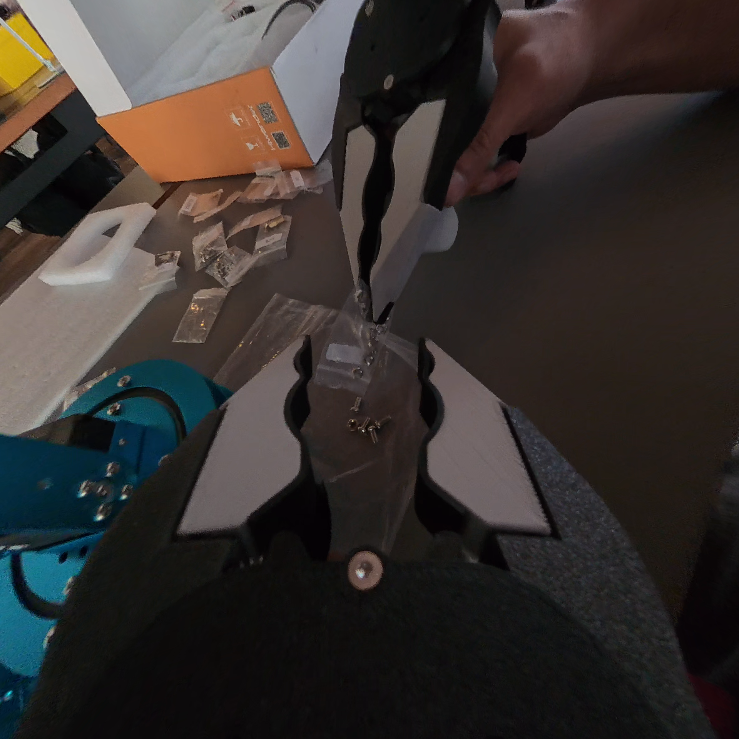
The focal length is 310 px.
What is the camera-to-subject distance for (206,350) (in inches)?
10.28

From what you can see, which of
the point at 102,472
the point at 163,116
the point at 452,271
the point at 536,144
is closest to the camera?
the point at 102,472

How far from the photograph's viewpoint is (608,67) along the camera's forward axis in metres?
0.184

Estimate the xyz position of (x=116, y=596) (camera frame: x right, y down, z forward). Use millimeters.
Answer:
(-42, 38, 52)

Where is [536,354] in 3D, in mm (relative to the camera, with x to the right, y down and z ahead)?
(94, -9, 174)

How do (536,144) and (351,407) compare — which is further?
(536,144)

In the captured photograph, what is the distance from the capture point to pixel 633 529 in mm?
130

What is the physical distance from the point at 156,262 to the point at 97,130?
3.232 ft

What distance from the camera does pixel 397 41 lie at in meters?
0.141

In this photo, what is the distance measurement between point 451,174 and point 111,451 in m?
0.185

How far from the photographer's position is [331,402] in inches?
7.93

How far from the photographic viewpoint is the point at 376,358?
0.671ft

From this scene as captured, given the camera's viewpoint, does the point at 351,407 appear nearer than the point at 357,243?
No

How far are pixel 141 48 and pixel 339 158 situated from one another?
1.484 feet

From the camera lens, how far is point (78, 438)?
0.113m

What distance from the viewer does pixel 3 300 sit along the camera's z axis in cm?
44.1

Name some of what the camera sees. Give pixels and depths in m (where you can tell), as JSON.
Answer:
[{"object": "small bag", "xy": [344, 360], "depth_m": 0.174}, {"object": "orange-and-white box", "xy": [208, 120], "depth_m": 0.325}, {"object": "large clear plastic bag", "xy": [272, 331]}]

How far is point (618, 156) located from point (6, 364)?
0.610 meters
